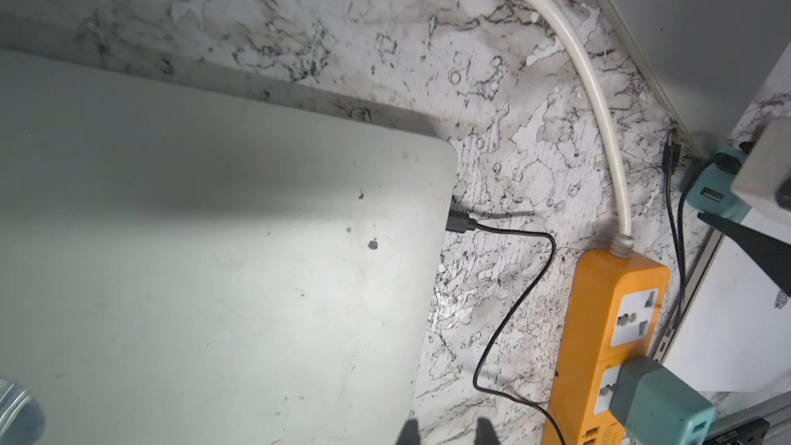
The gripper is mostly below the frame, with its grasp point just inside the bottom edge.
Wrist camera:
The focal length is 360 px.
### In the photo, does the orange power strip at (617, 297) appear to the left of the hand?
No.

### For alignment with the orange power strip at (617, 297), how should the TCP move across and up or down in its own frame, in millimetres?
Move 101 millimetres right and 35 millimetres down.

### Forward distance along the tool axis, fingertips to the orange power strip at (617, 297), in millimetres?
The orange power strip at (617, 297): 105 millimetres.

